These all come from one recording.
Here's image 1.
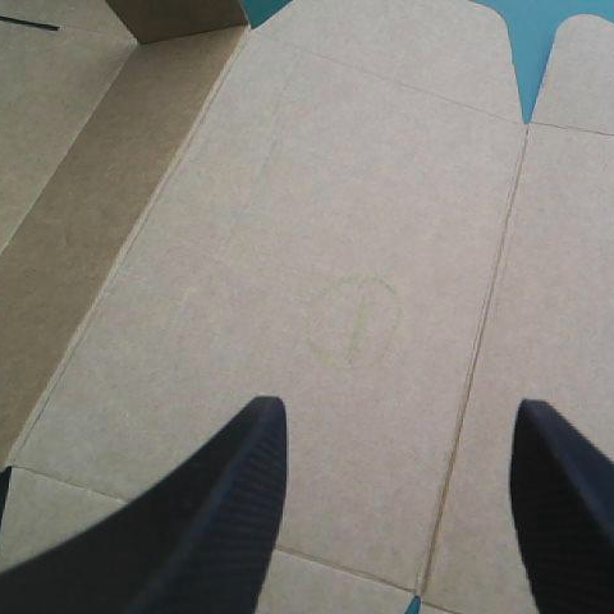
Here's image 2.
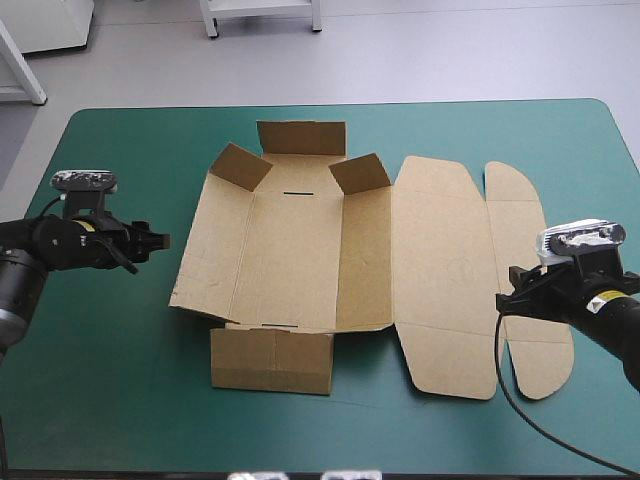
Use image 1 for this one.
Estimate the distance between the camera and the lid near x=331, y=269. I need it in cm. 34.9 cm
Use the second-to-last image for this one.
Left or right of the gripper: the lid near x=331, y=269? Left
